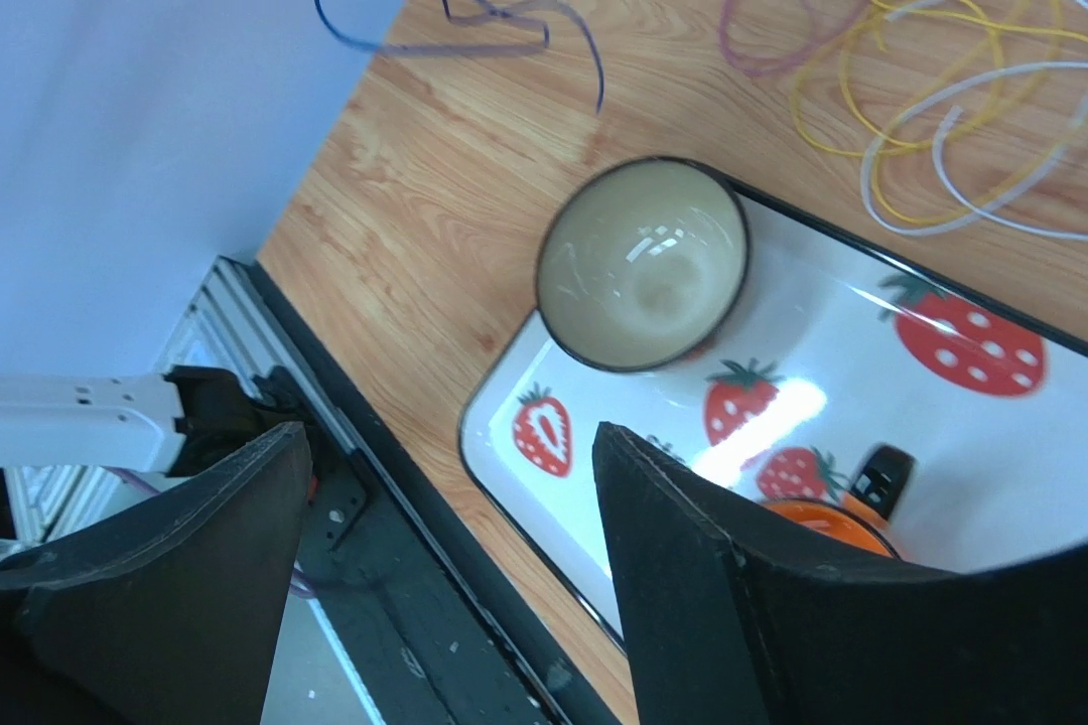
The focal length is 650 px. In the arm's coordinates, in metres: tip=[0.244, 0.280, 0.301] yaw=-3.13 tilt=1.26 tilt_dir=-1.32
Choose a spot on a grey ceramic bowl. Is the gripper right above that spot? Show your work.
Grey ceramic bowl: pixel (646, 248)
Spot straight below the gripper: (759, 508)
Gap right in the image ≈ -0.043 m
Gap up in the image ≈ 0.168 m
Image right, in the arm's axes = (cos(yaw), sin(yaw)) = (cos(-3.13), sin(-3.13)) = (-1.000, -0.012)
Image up, in the arm's axes = (-sin(yaw), cos(yaw)) = (0.012, -1.000)
Move = gap right × image right + gap up × image up = -0.043 × (-1.000, -0.012) + 0.168 × (0.012, -1.000) = (0.045, -0.167) m
Goal = tip + move = (0.244, 0.280) + (0.045, -0.167) = (0.289, 0.113) m
Distance to move = √(0.045² + (-0.167)²) = 0.173 m
Lined up (within 0.02 m)? 0.173 ≥ 0.02, so no
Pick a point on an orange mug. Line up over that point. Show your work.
Orange mug: pixel (851, 520)
Spot straight below the gripper: (759, 508)
Gap right in the image ≈ 0.054 m
Gap up in the image ≈ -0.013 m
Image right, in the arm's axes = (cos(yaw), sin(yaw)) = (cos(-3.13), sin(-3.13)) = (-1.000, -0.012)
Image up, in the arm's axes = (-sin(yaw), cos(yaw)) = (0.012, -1.000)
Move = gap right × image right + gap up × image up = 0.054 × (-1.000, -0.012) + (-0.013) × (0.012, -1.000) = (-0.054, 0.012) m
Goal = tip + move = (0.244, 0.280) + (-0.054, 0.012) = (0.190, 0.292) m
Distance to move = √((-0.054)² + 0.012²) = 0.055 m
Lined up already (within 0.02 m)? 0.055 ≥ 0.02, so no
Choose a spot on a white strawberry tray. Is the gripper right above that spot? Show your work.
White strawberry tray: pixel (856, 360)
Spot straight below the gripper: (759, 508)
Gap right in the image ≈ 0.060 m
Gap up in the image ≈ 0.075 m
Image right, in the arm's axes = (cos(yaw), sin(yaw)) = (cos(-3.13), sin(-3.13)) = (-1.000, -0.012)
Image up, in the arm's axes = (-sin(yaw), cos(yaw)) = (0.012, -1.000)
Move = gap right × image right + gap up × image up = 0.060 × (-1.000, -0.012) + 0.075 × (0.012, -1.000) = (-0.059, -0.076) m
Goal = tip + move = (0.244, 0.280) + (-0.059, -0.076) = (0.185, 0.204) m
Distance to move = √((-0.059)² + (-0.076)²) = 0.096 m
Lined up (within 0.02 m)? 0.096 ≥ 0.02, so no
